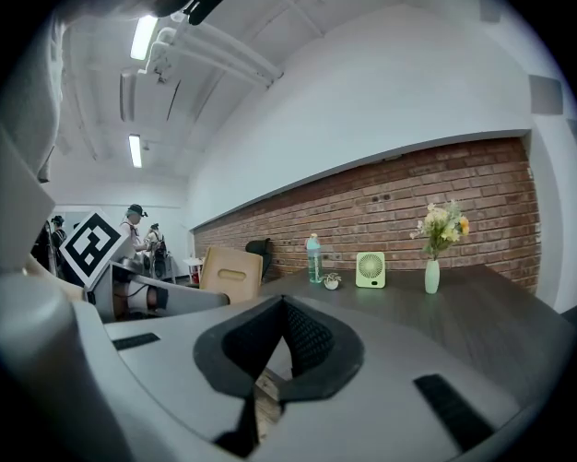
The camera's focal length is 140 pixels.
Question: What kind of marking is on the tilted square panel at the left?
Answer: A blocky black-and-white marker pattern

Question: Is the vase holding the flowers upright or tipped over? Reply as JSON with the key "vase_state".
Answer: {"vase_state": "upright"}

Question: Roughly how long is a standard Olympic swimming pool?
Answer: An Olympic swimming pool is 50 metres long.

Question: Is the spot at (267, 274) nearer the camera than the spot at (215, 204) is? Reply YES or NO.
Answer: YES

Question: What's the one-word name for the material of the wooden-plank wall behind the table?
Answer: Brick

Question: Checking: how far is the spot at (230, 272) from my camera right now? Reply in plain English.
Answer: The spot at (230, 272) lies at roughly 19 centimetres from the camera.

